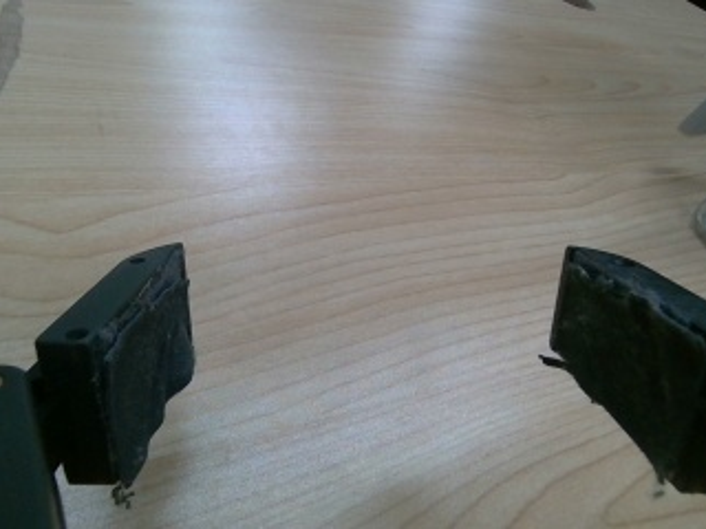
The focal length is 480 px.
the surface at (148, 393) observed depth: 7.4 cm
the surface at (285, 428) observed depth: 11.5 cm
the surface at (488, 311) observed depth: 16.2 cm
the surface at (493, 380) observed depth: 14.4 cm
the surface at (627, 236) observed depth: 21.7 cm
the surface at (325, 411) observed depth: 12.1 cm
